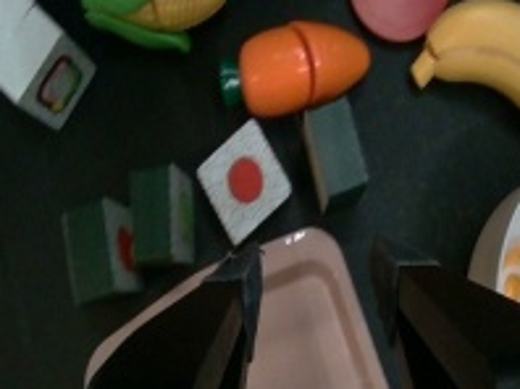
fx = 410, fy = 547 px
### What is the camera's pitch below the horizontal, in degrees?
77

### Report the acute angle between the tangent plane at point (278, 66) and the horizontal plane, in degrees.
10

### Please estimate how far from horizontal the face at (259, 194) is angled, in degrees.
9

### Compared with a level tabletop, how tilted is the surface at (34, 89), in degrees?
89

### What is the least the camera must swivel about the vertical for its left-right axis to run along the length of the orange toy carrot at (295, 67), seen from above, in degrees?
9

